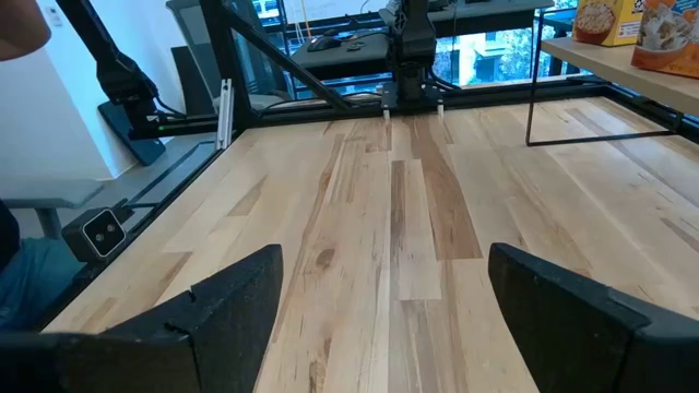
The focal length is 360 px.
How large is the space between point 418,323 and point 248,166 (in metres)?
0.417

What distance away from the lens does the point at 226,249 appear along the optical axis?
1.299ft

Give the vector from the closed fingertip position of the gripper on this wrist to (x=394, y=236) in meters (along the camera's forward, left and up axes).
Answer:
(0.271, -0.030, -0.024)

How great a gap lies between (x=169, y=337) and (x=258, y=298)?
3.1 centimetres

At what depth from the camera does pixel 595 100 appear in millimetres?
662

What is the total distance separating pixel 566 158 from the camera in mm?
483

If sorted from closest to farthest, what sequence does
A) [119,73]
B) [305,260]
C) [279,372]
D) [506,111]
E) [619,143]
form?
[279,372] < [305,260] < [619,143] < [506,111] < [119,73]

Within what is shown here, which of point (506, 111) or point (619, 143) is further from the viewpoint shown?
point (506, 111)

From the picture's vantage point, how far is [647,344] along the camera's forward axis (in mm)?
55

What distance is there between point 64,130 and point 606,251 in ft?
11.163

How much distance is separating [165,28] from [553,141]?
3813 mm

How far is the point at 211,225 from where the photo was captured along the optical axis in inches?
17.59

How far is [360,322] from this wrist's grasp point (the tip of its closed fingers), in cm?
19.6

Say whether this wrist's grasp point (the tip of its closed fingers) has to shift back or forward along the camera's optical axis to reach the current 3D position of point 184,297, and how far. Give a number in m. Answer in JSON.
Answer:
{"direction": "back", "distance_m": 0.038}

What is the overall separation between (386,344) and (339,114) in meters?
0.563

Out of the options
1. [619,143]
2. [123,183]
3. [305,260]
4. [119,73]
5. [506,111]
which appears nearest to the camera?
[305,260]

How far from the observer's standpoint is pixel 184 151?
3.350 metres

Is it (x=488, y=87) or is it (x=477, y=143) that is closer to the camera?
(x=477, y=143)

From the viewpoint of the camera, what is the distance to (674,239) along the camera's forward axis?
1.060 feet

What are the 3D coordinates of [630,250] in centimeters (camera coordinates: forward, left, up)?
(31.8, -24.8, -4.9)

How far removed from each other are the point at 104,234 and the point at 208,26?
45.8 centimetres

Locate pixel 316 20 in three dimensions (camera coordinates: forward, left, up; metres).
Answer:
(3.364, 0.388, 1.682)

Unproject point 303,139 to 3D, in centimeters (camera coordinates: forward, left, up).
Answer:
(67.7, 10.2, 10.9)

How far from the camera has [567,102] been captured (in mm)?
675

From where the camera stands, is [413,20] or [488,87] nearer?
[413,20]

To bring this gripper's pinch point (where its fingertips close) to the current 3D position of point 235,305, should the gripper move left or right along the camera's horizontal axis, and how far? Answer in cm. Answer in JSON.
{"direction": "left", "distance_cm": 3.6}

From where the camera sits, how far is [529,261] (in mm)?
90
